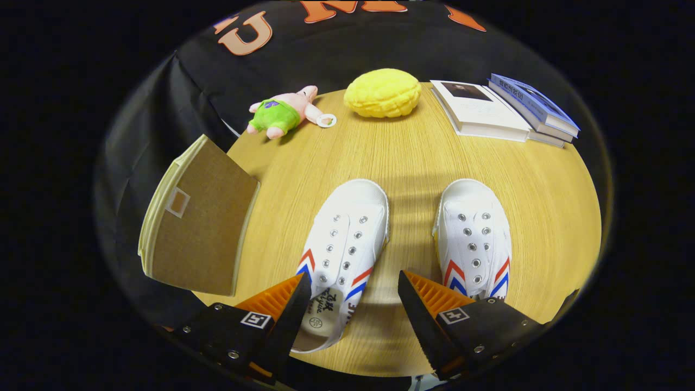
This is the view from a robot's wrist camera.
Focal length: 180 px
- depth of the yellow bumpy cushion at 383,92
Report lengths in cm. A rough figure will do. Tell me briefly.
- Depth: 25 cm.
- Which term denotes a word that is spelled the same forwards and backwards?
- A palindrome
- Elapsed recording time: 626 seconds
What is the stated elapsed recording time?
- The elapsed recording time is 626 seconds.
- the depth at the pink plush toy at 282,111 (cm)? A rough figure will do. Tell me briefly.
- Estimated at 35 cm.
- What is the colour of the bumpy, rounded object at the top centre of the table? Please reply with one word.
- Yellow
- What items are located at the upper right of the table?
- A few books
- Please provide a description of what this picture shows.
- A wide-angle view shows two gripper jaws over a wooden table holding a pair of striped sneakers, a plush toy, a bumpy rounded object, some books and an open box-like object.
